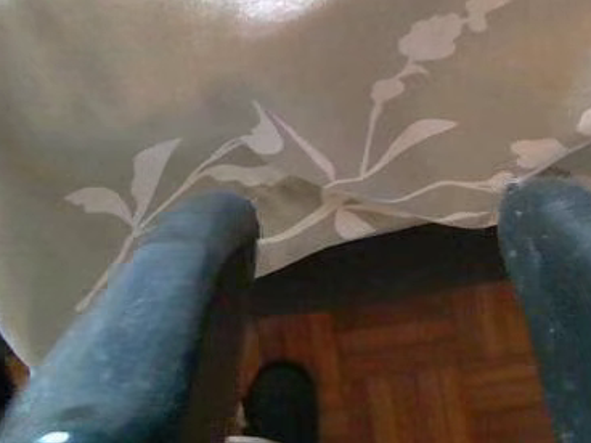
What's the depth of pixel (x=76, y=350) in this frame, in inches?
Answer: 2.5 in.
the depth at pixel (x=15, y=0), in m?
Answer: 0.156 m.
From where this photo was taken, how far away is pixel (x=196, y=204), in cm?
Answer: 9.3 cm.
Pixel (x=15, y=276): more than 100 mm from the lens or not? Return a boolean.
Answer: True
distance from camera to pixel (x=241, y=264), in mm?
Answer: 87 mm.
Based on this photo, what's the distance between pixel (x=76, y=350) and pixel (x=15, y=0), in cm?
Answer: 12.2 cm.
